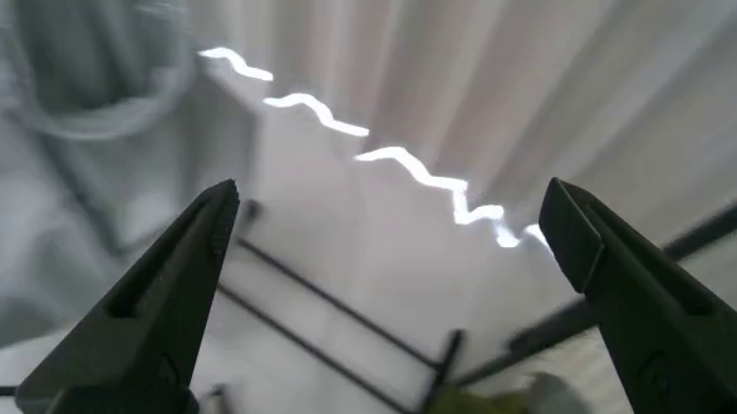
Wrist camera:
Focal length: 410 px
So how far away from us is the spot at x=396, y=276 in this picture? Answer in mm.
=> ~1228 mm
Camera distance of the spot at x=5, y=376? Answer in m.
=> ~0.904 m
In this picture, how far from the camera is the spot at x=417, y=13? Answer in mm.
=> ~1041 mm
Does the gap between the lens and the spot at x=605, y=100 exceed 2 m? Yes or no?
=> No
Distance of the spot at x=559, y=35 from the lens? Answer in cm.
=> ~91.5 cm
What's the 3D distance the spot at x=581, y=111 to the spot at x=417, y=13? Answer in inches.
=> ~18.9 in
